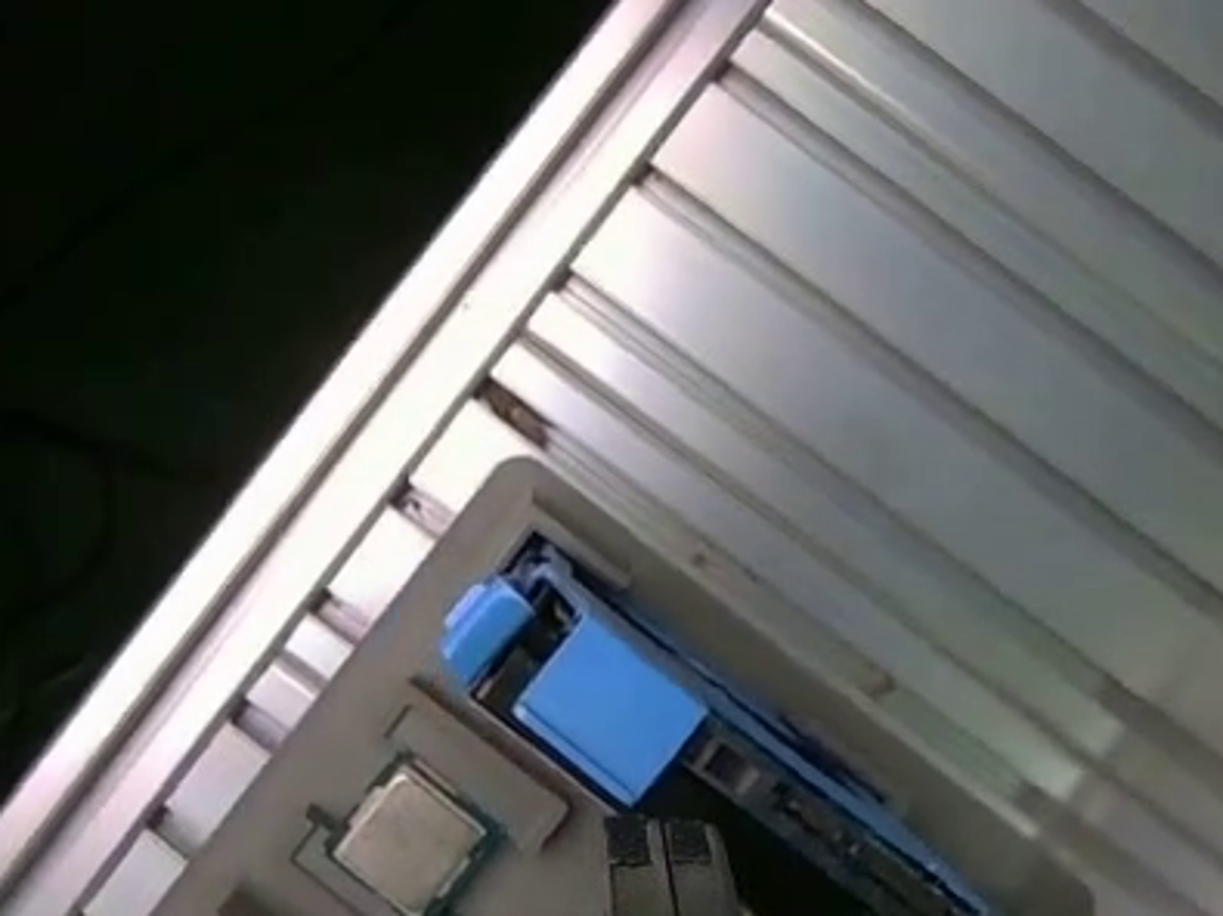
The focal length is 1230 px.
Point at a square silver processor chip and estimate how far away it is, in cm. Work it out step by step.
Position in the image: (410, 840)
Opposite edges: (372, 890), (448, 792)
Span in the image = √((448 - 372)² + (890 - 792)²) = 124 px
Actual span ≈ 3.4 cm
Depth = focal length · actual span / span in the image = 1230 · 3.4 / 124 = 33.7 cm
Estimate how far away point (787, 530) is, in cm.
36.8
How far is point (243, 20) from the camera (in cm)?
121.9
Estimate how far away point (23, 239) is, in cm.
120.8
